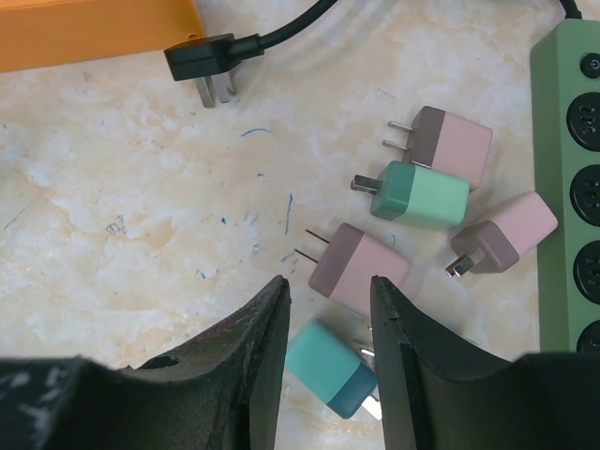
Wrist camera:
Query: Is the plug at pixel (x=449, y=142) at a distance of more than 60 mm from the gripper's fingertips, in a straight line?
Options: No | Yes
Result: Yes
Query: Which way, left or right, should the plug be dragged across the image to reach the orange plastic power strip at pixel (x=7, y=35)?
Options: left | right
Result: left
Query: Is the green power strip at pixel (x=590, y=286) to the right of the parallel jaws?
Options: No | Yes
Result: Yes
